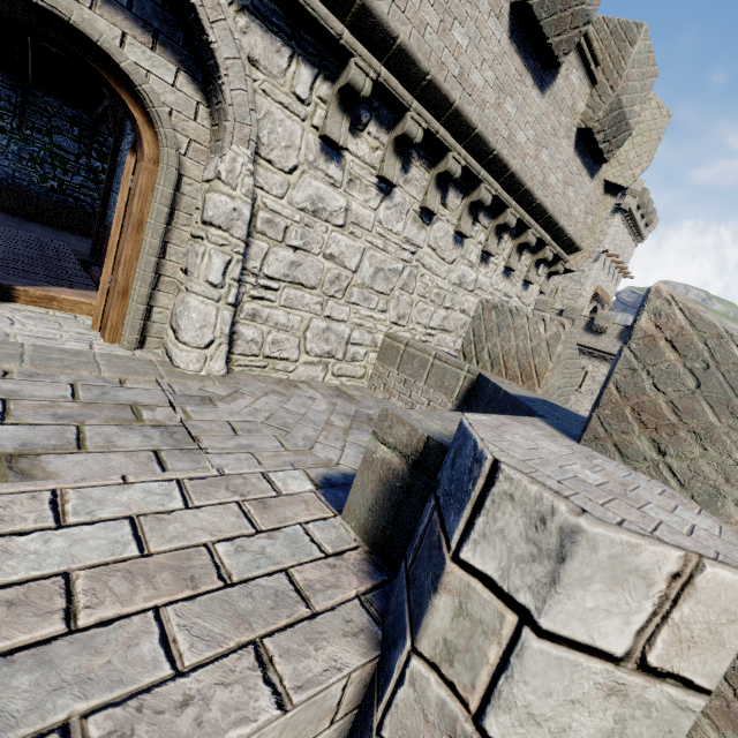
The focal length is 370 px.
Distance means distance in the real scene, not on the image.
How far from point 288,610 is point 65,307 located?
5.46m

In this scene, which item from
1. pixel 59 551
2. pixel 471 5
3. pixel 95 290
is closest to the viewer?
pixel 59 551

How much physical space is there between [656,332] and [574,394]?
39690 millimetres

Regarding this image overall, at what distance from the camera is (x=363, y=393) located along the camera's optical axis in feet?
19.8

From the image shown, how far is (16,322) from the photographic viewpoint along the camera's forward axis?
389cm

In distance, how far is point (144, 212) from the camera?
13.2 ft

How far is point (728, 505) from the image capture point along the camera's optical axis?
5.55 ft

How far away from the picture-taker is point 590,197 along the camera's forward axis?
8625mm

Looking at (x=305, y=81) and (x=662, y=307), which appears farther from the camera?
(x=305, y=81)

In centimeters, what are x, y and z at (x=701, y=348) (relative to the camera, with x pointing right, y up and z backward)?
(164, 10, -182)

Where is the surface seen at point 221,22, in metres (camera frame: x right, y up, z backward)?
(-1.36, 3.20, -3.40)

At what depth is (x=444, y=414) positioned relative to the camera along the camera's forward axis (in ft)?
5.65

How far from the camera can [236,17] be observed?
3.58 meters

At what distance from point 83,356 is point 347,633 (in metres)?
3.81

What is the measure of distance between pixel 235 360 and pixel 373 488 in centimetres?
381

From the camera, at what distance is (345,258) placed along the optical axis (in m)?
5.34

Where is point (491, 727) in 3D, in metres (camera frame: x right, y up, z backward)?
(0.23, -0.67, -0.69)

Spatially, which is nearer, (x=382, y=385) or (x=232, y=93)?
(x=232, y=93)

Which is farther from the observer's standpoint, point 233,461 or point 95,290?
point 95,290

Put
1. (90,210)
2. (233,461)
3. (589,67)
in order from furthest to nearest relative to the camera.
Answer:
1. (90,210)
2. (589,67)
3. (233,461)

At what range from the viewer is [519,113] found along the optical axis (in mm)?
6059

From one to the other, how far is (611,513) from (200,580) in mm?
1077

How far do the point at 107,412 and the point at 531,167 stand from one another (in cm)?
751
